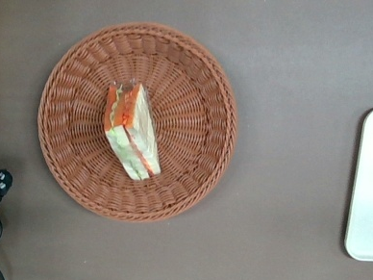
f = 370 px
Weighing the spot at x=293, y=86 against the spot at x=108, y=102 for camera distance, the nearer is the spot at x=108, y=102.
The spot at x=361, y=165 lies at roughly 64.5 cm from the camera.
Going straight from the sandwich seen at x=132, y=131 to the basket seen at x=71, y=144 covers 14.7 cm.
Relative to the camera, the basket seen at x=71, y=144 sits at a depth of 57.4 cm.
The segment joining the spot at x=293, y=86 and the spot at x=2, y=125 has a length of 47.2 cm.
